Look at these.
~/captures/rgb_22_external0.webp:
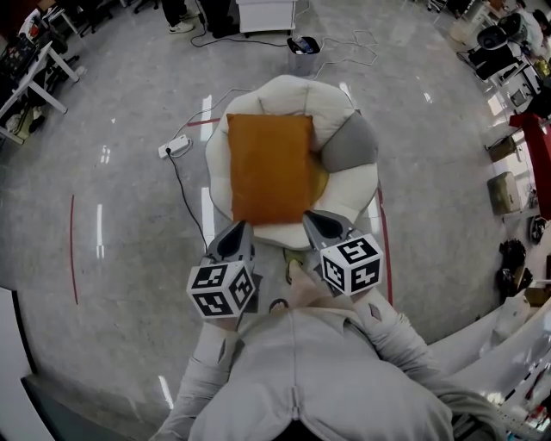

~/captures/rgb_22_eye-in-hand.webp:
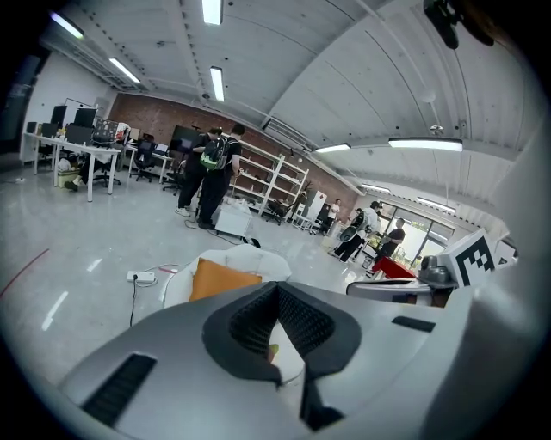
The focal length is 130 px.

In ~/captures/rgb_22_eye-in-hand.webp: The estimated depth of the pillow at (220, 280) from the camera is 61 cm.
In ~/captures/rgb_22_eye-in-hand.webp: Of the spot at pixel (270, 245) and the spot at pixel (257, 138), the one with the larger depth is the spot at pixel (257, 138).
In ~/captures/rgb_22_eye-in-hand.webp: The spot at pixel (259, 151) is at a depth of 364 cm.
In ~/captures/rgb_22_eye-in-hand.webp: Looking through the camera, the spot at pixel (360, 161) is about 340 cm away.
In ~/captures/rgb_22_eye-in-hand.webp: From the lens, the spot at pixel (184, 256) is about 119 cm away.
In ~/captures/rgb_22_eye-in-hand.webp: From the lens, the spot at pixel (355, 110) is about 167 cm away.
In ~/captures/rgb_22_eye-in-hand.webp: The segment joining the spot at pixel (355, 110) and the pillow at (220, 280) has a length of 302 cm.
